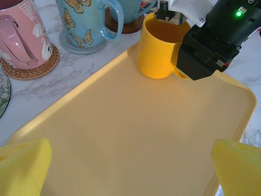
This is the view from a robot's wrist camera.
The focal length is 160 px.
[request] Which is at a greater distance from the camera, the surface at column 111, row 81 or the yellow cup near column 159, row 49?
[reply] The surface at column 111, row 81
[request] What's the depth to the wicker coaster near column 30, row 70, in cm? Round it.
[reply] About 30 centimetres
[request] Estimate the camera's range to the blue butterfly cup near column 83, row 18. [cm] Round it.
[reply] About 28 centimetres
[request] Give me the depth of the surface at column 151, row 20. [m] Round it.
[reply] About 0.26 metres
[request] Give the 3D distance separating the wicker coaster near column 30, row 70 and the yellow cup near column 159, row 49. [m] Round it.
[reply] About 0.24 metres
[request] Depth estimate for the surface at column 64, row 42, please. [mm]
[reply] About 344 millimetres
